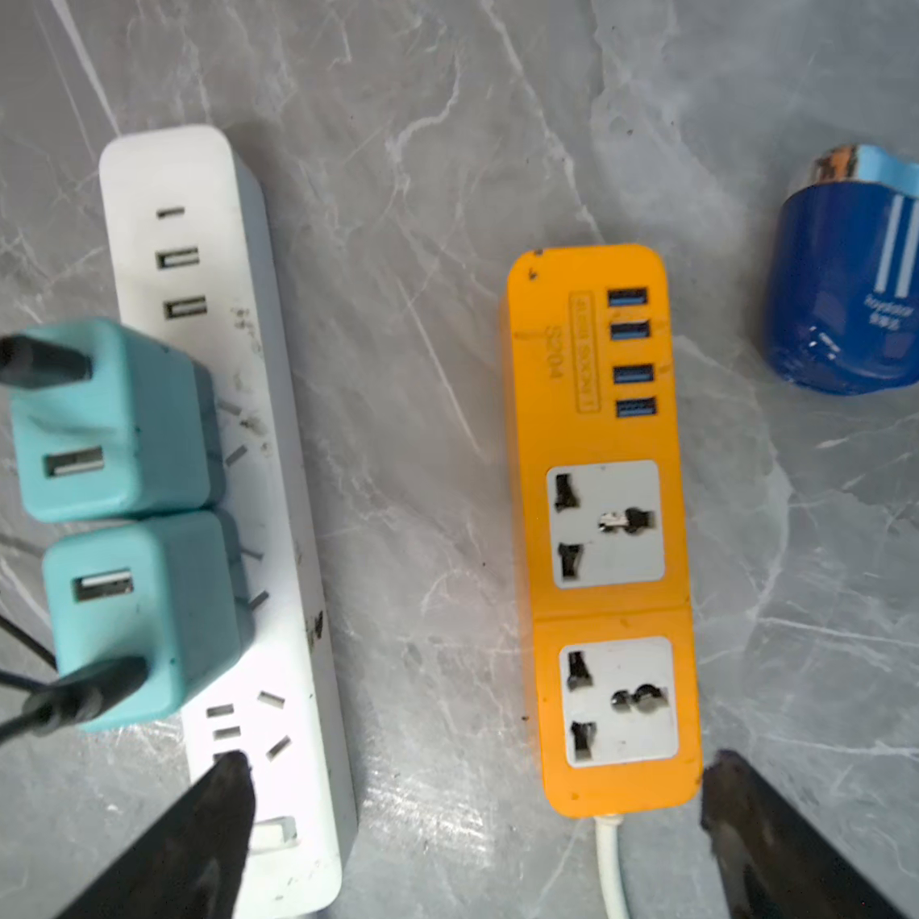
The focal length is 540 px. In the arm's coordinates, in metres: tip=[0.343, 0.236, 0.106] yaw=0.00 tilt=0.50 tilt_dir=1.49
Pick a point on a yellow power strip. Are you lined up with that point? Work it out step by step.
Yellow power strip: pixel (586, 304)
Spot straight below the gripper: (472, 638)
Offset right in the image ≈ 0.033 m
Offset up in the image ≈ 0.100 m
Image right, in the arm's axes = (cos(yaw), sin(yaw)) = (cos(0.00), sin(0.00)) = (1.000, 0.000)
Image up, in the arm's axes = (-sin(yaw), cos(yaw)) = (0.000, 1.000)
Move = offset right × image right + offset up × image up = 0.033 × (1.000, 0.000) + 0.100 × (0.000, 1.000) = (0.033, 0.100) m
New position = tip + move = (0.343, 0.236) + (0.033, 0.100) = (0.376, 0.336) m
Length of the move = √(0.033² + 0.100²) = 0.105 m
Lined up (within 0.02 m)? 0.105 ≥ 0.02, so no
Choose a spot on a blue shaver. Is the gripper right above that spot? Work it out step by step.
Blue shaver: pixel (876, 219)
Spot straight below the gripper: (472, 638)
Offset right in the image ≈ 0.122 m
Offset up in the image ≈ 0.125 m
Image right, in the arm's axes = (cos(yaw), sin(yaw)) = (cos(0.00), sin(0.00)) = (1.000, 0.000)
Image up, in the arm's axes = (-sin(yaw), cos(yaw)) = (0.000, 1.000)
Move = offset right × image right + offset up × image up = 0.122 × (1.000, 0.000) + 0.125 × (0.000, 1.000) = (0.122, 0.125) m
New position = tip + move = (0.343, 0.236) + (0.122, 0.125) = (0.465, 0.361) m
Length of the move = √(0.122² + 0.125²) = 0.175 m
Lined up (within 0.02 m)? 0.175 ≥ 0.02, so no
